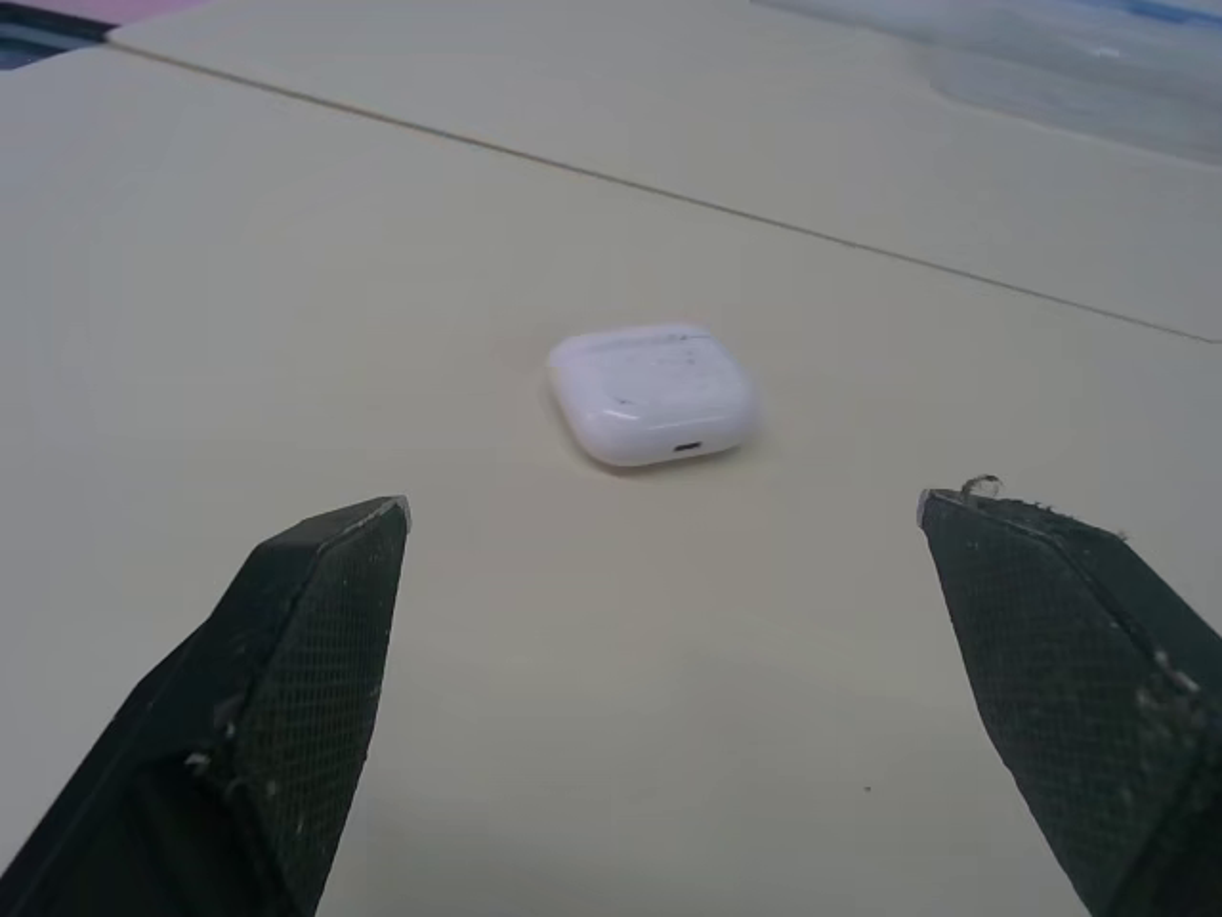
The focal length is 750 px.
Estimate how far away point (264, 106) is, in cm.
31.6
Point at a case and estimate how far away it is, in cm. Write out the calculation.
Pixel: (653, 394)
Endpoints: (561, 411), (746, 374)
Apparent size = sqrt((746 - 561)^2 + (411 - 374)^2) = 189 px
True size: about 4.9 cm
Depth = focal length * true size / apparent size = 750 * 4.9 / 189 = 19.4 cm
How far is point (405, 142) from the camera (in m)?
0.309
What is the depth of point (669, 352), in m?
0.195
